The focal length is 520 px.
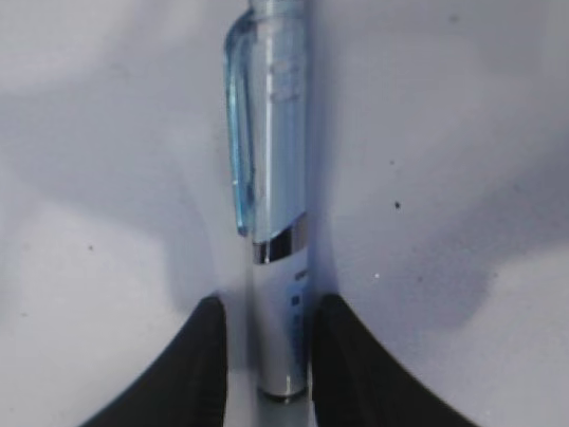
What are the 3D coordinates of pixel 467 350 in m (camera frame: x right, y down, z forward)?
(0.042, 0.031, 0.122)

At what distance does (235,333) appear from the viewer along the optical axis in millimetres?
122

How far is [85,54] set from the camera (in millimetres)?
102

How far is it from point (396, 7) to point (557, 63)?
3.3 centimetres

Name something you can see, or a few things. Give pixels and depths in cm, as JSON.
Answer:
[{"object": "pale blue clip", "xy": [239, 127], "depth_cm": 9.9}]

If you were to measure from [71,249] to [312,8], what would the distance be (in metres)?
0.07

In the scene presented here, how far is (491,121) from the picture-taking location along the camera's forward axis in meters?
0.10

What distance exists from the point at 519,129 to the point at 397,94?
25 millimetres

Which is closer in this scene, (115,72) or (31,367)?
(115,72)

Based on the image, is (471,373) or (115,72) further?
(471,373)

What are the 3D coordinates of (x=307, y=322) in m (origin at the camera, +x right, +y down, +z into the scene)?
(0.005, 0.024, 0.114)

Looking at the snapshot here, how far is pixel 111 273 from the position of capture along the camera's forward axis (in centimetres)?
11.8

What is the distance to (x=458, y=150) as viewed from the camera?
0.11 metres

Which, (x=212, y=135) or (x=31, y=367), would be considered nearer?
(x=212, y=135)

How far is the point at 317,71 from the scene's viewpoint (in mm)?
102

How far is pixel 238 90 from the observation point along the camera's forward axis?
0.318 ft

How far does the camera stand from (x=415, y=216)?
11.1 cm

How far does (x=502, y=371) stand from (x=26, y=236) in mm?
113
